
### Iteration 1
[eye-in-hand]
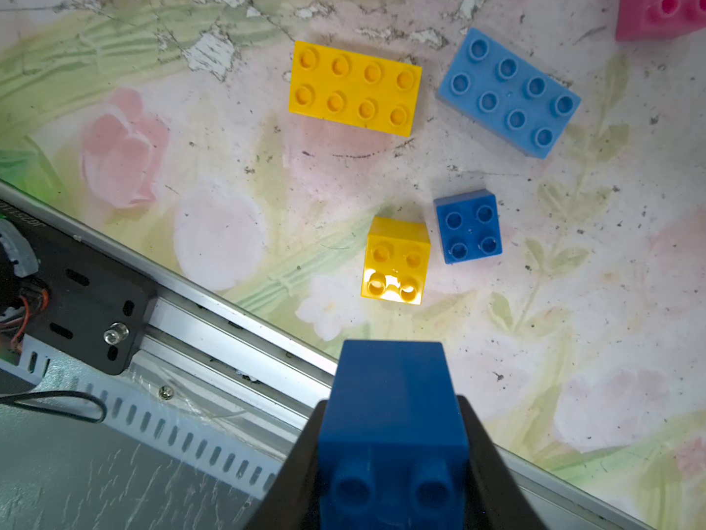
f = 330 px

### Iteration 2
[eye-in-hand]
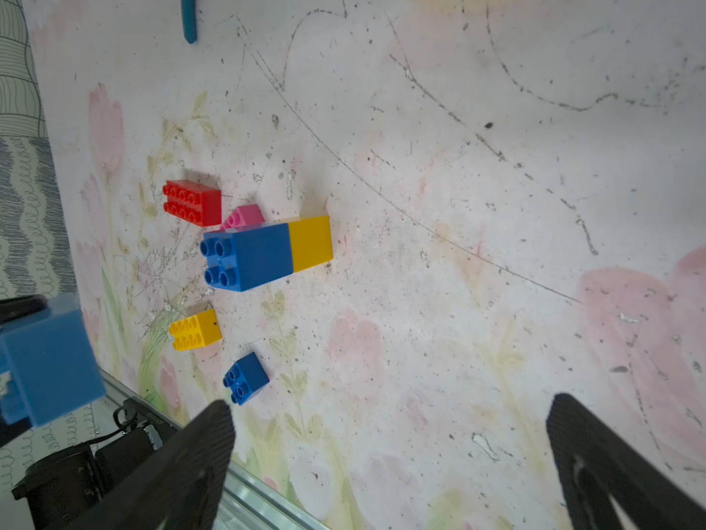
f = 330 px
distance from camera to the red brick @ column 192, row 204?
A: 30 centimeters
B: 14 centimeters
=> A
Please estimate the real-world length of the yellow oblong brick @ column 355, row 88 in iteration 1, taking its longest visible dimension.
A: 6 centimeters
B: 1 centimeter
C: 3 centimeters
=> A
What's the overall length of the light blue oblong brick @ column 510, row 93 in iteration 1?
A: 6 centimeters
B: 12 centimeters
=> A
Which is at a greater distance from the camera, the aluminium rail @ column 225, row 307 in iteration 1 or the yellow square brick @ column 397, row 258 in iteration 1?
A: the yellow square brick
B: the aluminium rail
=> B
